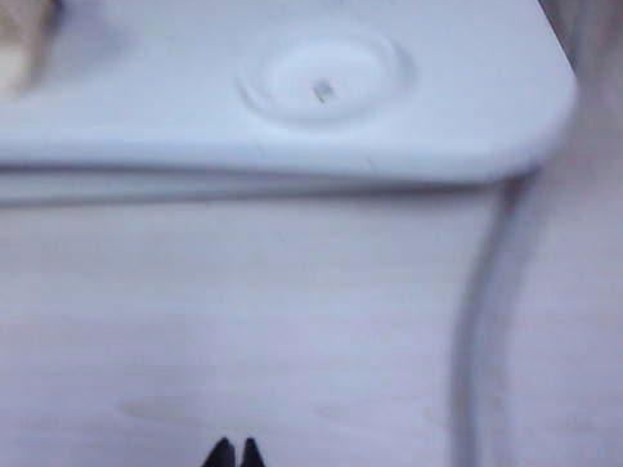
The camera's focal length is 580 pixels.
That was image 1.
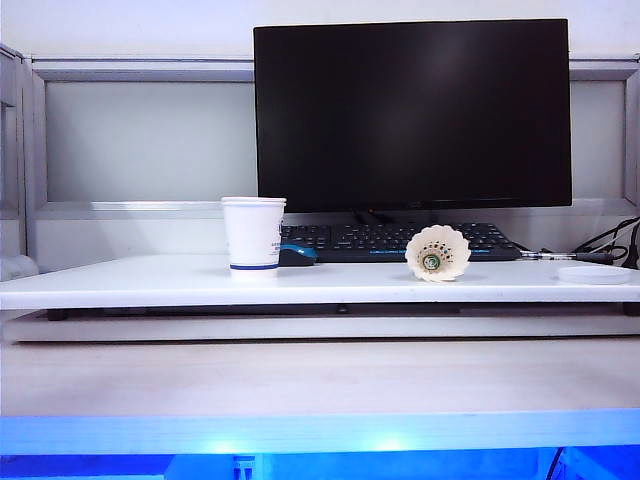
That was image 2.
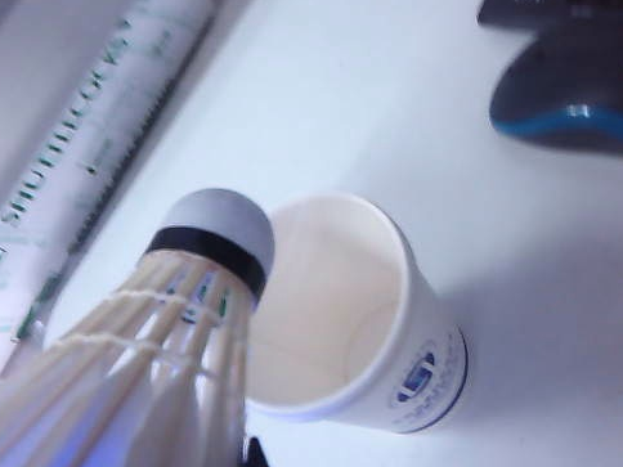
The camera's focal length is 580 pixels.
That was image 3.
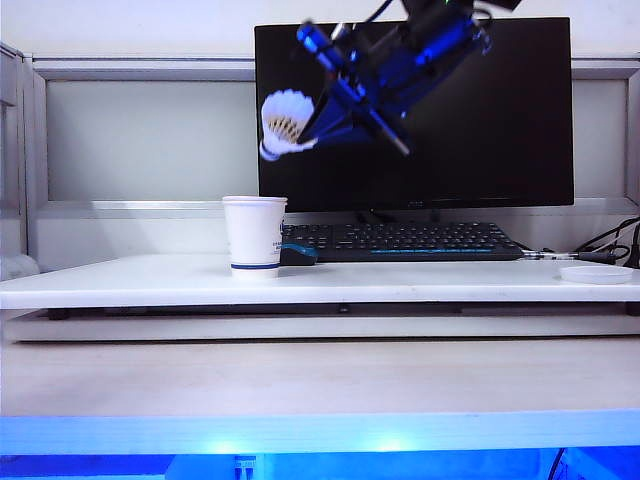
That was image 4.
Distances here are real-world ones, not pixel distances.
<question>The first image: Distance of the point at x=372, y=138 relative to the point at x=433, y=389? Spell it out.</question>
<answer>Ten centimetres</answer>
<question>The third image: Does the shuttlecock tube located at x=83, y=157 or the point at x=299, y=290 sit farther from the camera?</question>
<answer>The shuttlecock tube located at x=83, y=157</answer>
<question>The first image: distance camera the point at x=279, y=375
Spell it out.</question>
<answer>Twenty-three centimetres</answer>
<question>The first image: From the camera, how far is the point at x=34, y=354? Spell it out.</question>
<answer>Twenty-five centimetres</answer>
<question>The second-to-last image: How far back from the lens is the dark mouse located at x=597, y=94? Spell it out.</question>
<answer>Twenty-three centimetres</answer>
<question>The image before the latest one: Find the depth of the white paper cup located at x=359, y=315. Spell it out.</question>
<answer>Twenty-five centimetres</answer>
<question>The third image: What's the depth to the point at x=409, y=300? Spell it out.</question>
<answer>Seventeen centimetres</answer>
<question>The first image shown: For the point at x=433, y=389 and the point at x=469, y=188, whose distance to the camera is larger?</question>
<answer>The point at x=469, y=188</answer>
